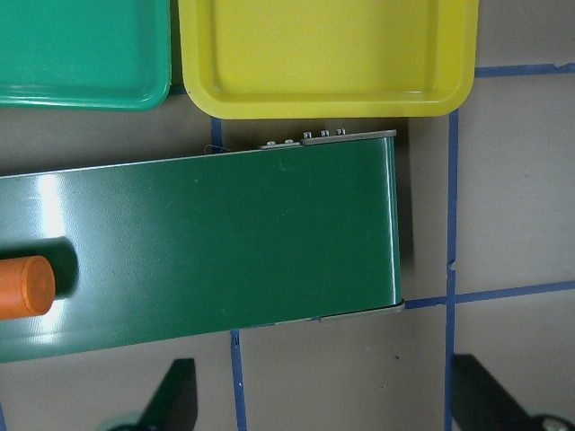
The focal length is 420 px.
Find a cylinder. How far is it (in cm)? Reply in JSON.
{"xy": [27, 277], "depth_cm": 30.4}
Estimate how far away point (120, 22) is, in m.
0.366
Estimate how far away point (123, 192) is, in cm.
32.9
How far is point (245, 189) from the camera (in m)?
0.340
